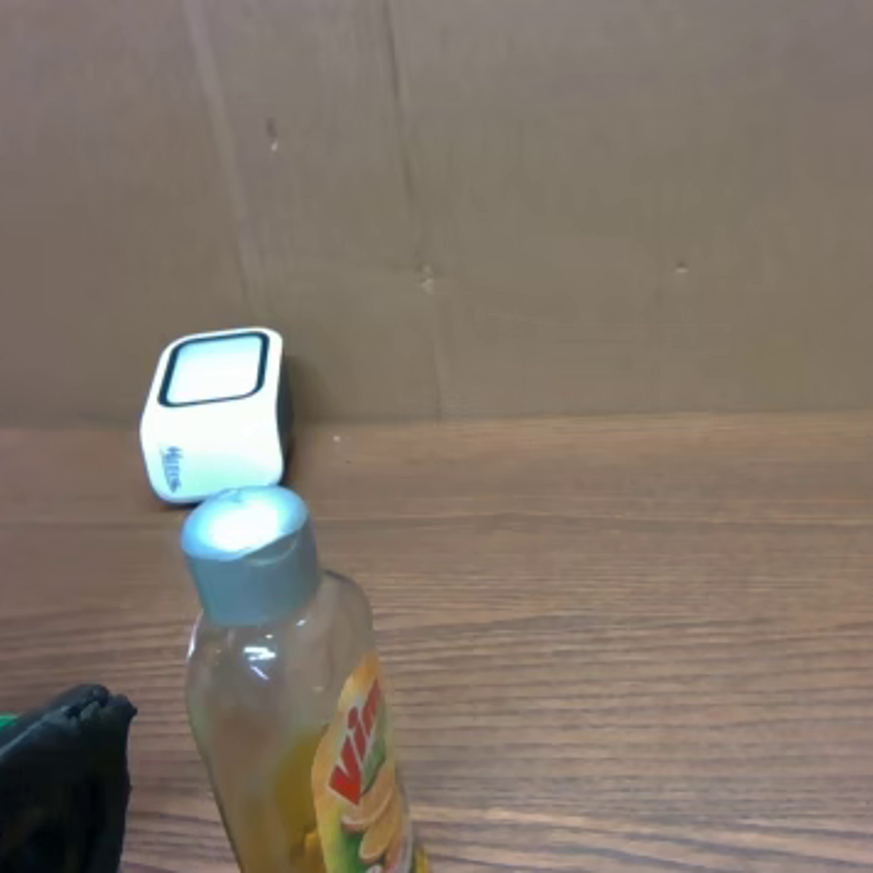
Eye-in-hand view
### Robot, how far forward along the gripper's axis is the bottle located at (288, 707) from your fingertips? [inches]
3.3 inches

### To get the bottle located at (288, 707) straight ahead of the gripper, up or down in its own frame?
down

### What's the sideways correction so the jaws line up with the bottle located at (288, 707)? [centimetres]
6.6 centimetres left

